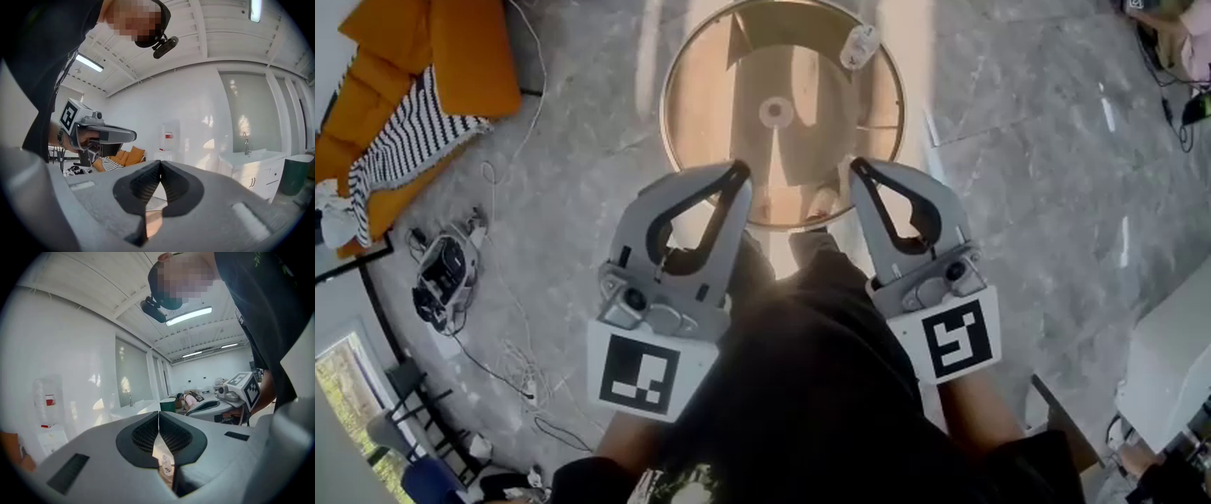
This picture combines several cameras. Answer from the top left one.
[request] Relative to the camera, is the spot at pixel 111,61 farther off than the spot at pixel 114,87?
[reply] nope
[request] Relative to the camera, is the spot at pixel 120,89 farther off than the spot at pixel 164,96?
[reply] yep
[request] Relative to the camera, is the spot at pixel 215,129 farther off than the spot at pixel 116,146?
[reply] yep
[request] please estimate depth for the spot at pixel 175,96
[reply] 1.59 metres
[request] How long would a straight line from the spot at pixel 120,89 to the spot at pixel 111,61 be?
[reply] 1.29 metres
